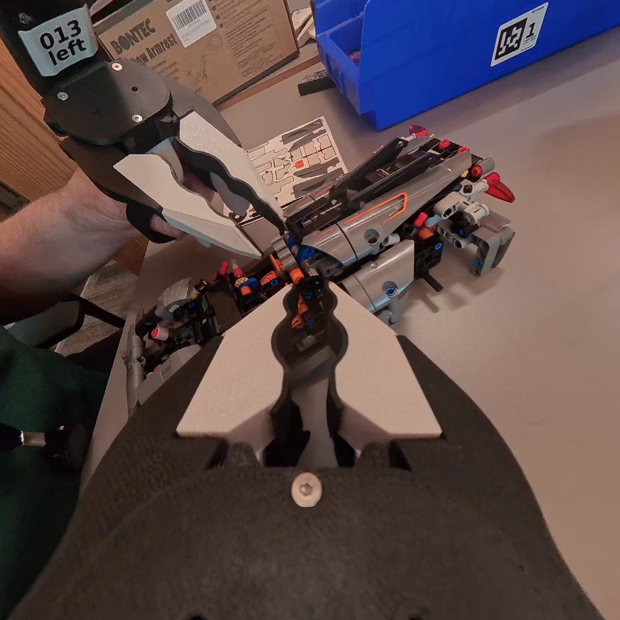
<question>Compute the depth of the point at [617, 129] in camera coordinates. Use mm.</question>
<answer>Around 193 millimetres.</answer>
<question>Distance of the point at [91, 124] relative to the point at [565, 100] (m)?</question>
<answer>Somewhere around 0.366 metres.</answer>
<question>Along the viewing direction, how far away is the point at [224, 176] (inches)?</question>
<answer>Estimated at 7.2 inches.</answer>
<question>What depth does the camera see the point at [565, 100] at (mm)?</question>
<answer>I'd say 225 millimetres.</answer>
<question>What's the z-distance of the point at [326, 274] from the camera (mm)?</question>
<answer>Roughly 156 millimetres from the viewpoint.</answer>
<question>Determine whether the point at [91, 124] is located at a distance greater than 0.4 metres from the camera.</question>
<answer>no</answer>
